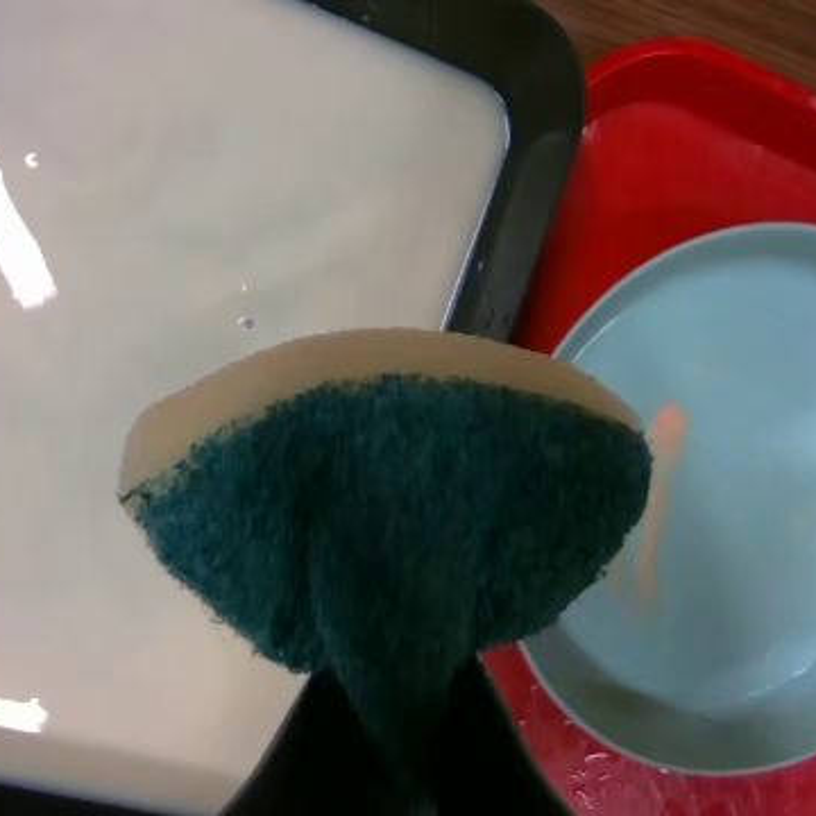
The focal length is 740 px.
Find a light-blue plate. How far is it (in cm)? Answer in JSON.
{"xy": [778, 327], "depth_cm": 25.1}
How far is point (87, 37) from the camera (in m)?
0.204
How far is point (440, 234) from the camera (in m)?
0.228
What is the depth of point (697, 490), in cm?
25.6
